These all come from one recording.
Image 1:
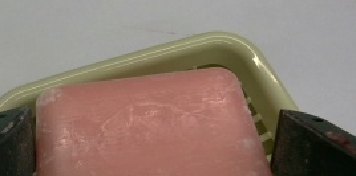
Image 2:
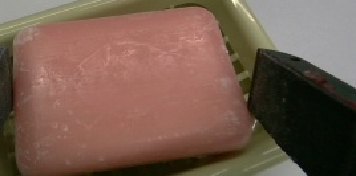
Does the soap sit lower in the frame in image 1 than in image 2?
Yes.

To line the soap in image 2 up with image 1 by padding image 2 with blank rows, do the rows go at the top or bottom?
Top.

